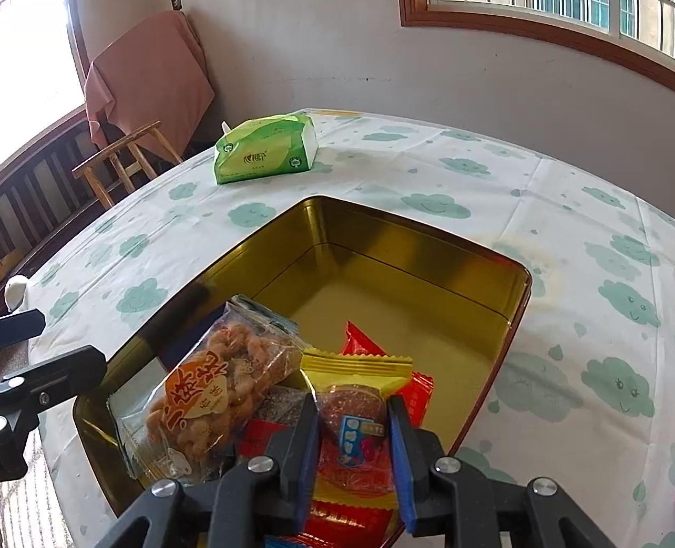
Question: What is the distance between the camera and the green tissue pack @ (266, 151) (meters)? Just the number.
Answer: 0.391

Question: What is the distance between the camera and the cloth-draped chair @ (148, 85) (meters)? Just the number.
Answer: 1.585

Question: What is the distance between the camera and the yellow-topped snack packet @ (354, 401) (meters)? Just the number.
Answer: 0.103

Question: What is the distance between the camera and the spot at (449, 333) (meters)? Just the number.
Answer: 0.201

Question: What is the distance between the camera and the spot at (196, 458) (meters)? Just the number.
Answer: 0.112

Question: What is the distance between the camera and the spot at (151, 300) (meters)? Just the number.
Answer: 0.267

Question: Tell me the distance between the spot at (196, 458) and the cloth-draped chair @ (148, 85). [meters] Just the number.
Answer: 2.315

